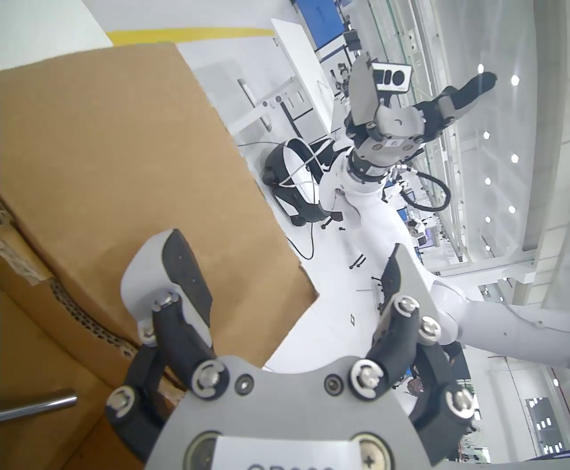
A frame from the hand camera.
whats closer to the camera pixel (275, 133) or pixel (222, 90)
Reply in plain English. Pixel (222, 90).
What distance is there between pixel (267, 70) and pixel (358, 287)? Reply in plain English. Around 3.1 metres, point to point.
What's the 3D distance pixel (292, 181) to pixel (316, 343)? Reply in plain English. Roughly 1.4 metres in a straight line.
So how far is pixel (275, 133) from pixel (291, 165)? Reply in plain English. Around 0.7 metres.
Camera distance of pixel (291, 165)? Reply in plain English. The camera is 1.6 metres from pixel (291, 165).
